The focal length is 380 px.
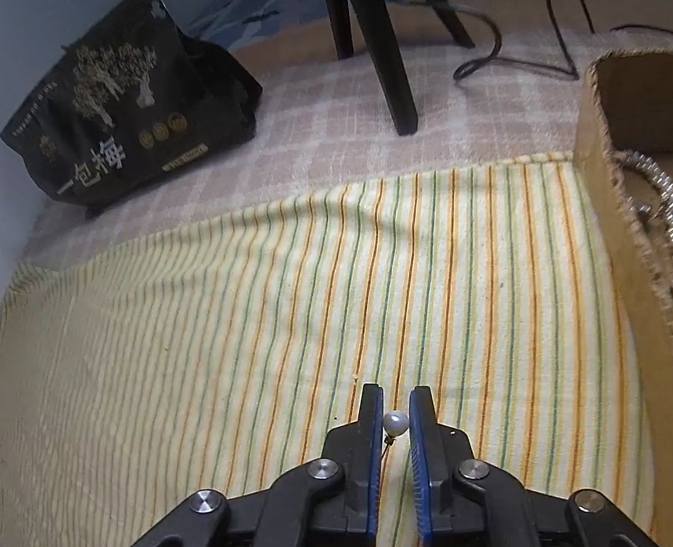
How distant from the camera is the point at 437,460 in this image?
78mm

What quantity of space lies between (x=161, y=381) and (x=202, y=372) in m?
0.034

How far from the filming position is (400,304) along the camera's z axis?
16.4 centimetres

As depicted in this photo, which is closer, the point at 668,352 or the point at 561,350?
the point at 668,352

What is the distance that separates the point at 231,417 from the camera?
17.2cm

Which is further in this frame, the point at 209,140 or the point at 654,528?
the point at 209,140

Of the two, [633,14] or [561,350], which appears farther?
[633,14]

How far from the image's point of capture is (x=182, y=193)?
0.913 ft

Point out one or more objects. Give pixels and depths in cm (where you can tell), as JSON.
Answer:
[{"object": "cardboard box", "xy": [608, 212]}, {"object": "pearl earring", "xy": [394, 424], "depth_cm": 12.2}, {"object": "black printed bag", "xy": [127, 113], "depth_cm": 24.8}, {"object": "black cable", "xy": [529, 66]}, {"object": "cloth", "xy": [263, 299], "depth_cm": 19.4}]

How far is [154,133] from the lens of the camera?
26.1cm

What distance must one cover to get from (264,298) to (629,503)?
0.191m

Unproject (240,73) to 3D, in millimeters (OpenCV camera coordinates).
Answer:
(-82, -161, 272)

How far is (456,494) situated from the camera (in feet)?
0.228

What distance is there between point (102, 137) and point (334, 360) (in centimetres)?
27.3

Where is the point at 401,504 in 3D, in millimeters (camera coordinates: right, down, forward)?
(23, 89, 125)

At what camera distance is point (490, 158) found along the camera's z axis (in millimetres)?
184

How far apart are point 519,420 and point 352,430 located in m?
0.070

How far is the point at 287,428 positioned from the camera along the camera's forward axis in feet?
0.521
